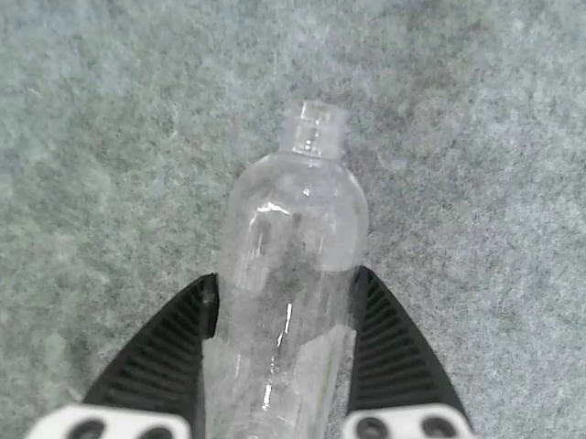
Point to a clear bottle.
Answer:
(290, 229)

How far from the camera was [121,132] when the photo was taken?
12.7cm

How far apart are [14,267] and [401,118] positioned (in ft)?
0.45

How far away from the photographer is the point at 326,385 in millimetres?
148

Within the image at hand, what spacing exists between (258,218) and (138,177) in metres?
0.04

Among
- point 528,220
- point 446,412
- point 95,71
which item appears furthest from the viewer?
point 528,220

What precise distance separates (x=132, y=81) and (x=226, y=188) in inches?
1.67

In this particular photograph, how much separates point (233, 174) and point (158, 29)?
0.158 feet

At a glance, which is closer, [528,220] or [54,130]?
[54,130]

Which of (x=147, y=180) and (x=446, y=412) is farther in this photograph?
(x=147, y=180)

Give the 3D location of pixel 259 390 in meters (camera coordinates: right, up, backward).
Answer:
(-0.014, -0.058, -0.142)

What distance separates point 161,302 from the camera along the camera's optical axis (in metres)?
0.14

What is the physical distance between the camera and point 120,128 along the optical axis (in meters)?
0.13

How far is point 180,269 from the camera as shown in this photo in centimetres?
13.9

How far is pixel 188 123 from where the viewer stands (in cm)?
13.1

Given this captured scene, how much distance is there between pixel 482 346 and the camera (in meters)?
0.18

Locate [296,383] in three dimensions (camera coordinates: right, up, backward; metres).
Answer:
(-0.002, -0.057, -0.144)

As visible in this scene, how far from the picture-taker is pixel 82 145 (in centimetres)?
12.5
